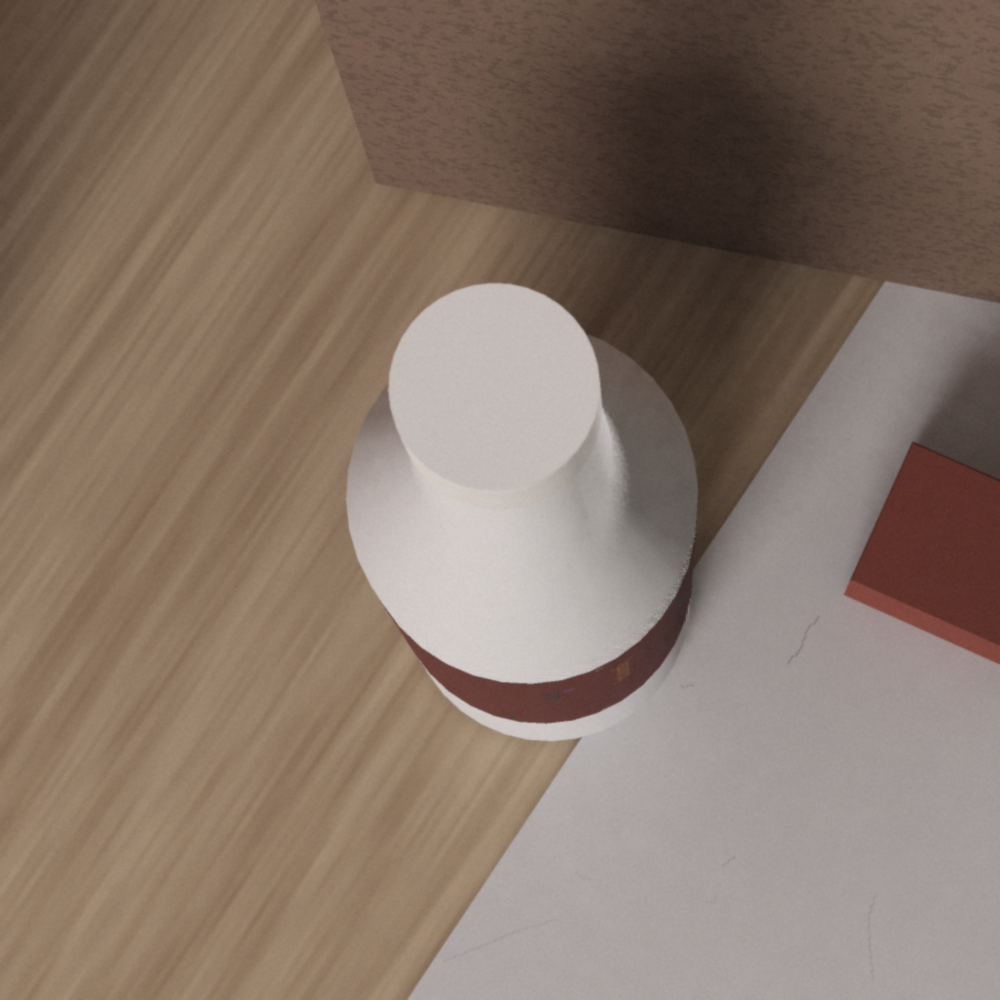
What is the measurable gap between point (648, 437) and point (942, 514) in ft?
0.493

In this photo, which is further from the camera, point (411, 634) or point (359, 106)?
point (359, 106)

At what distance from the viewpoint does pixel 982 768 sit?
673 millimetres

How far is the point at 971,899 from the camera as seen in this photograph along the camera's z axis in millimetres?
668

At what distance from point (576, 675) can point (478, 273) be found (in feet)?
0.510

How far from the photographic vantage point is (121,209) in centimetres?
70.3

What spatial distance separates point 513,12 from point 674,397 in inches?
5.93

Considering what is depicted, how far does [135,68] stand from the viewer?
708 millimetres

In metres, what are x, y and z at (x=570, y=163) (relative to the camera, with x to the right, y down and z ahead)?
(0.014, -0.068, 0.649)

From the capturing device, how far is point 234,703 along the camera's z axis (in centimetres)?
68.4

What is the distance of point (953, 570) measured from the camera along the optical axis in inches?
25.91

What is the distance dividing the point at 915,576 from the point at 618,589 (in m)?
0.145

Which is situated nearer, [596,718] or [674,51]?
[674,51]

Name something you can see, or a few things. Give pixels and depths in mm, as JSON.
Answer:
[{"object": "bottle", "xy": [526, 514], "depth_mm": 479}]

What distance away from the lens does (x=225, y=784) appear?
68.1 centimetres

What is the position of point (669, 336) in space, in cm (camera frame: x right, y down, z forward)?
(3.7, -3.5, 69.2)

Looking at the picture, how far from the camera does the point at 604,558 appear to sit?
1.701ft

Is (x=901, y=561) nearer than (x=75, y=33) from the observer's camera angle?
Yes
